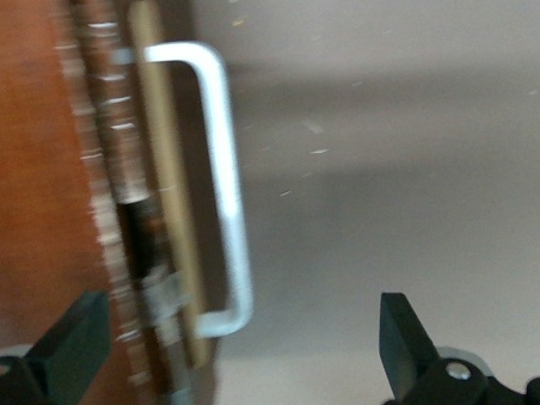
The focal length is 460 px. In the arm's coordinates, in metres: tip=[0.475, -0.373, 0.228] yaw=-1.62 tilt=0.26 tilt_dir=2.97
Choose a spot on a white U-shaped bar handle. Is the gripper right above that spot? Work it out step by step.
White U-shaped bar handle: at (224, 191)
Spot straight below the gripper: (268, 115)
Offset right in the picture ≈ -0.017 m
Offset up in the picture ≈ 0.008 m (measured in the arm's xy plane; from this camera angle, the point appears below the landing spot)
Picture right, in the arm's axes = (cos(yaw), sin(yaw)) = (cos(-1.62), sin(-1.62)) = (-0.049, -0.999)
Picture up, in the arm's axes = (-sin(yaw), cos(yaw)) = (0.999, -0.049)
Move = offset right × picture right + offset up × picture up = -0.017 × (-0.049, -0.999) + 0.008 × (0.999, -0.049) = (0.009, 0.017) m
Target = tip + move = (0.475, -0.373) + (0.009, 0.017) = (0.484, -0.356) m
Distance to move = √(0.009² + 0.017²) = 0.019 m
Lined up (within 0.02 m)? 0.019 < 0.02, so yes
